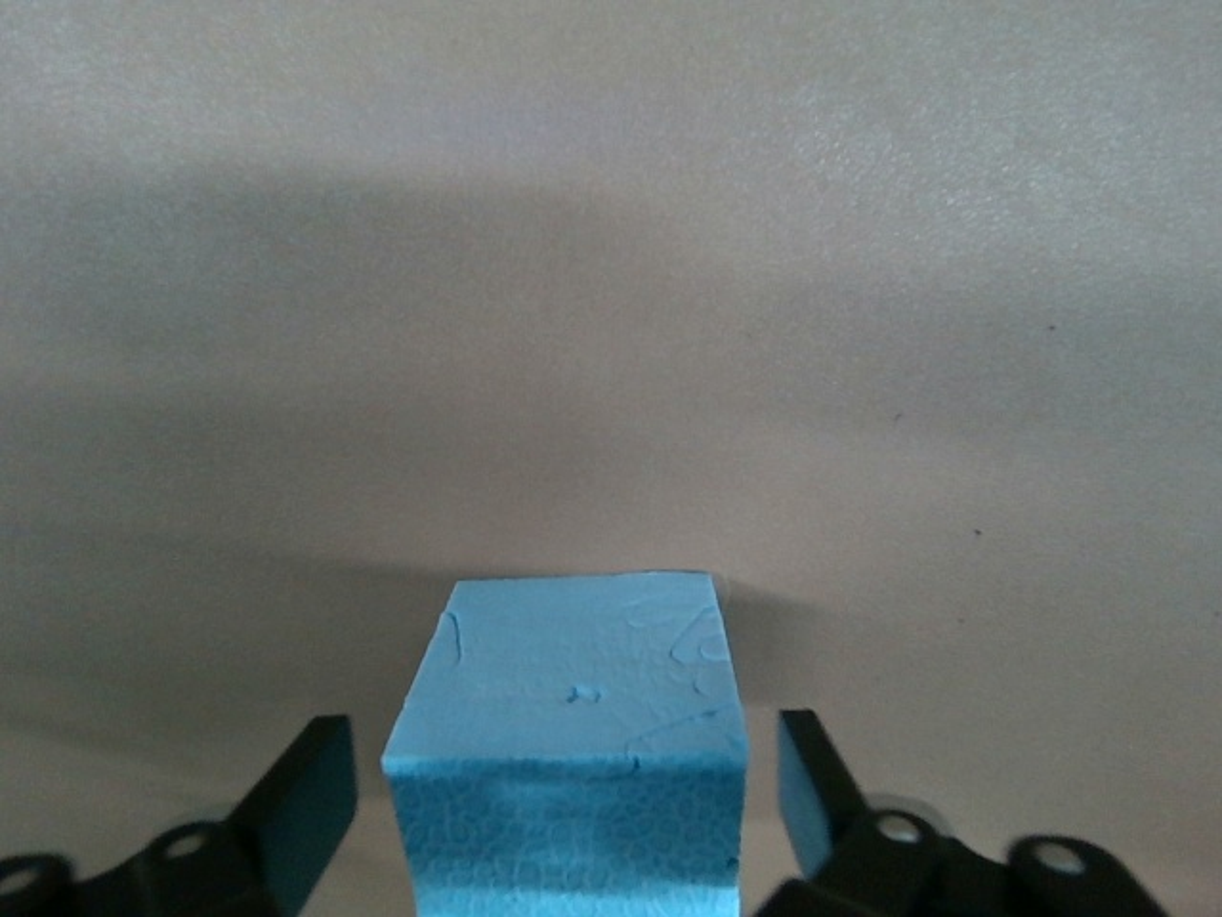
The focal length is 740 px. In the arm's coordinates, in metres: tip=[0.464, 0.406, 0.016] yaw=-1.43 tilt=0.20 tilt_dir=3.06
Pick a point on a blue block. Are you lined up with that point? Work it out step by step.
Blue block: at (566, 755)
Going straight down, the gripper lands at: (567, 730)
Error right in the image: about 0.005 m
Error up in the image: about 0.027 m (measured in the arm's xy plane; from this camera angle, the point appears below the landing spot)
Image right, in the arm's axes = (cos(yaw), sin(yaw)) = (cos(-1.43), sin(-1.43)) = (0.140, -0.990)
Image up, in the arm's axes = (-sin(yaw), cos(yaw)) = (0.990, 0.140)
Move = error right * image right + error up * image up = 0.005 * (0.140, -0.990) + 0.027 * (0.990, 0.140) = (0.027, -0.001) m
Target = tip + move = (0.464, 0.406) + (0.027, -0.001) = (0.491, 0.405) m
Length of the move = sqrt(0.027^2 + (-0.001)^2) = 0.027 m
Lined up (within 0.02 m)? 0.027 >= 0.02, so no
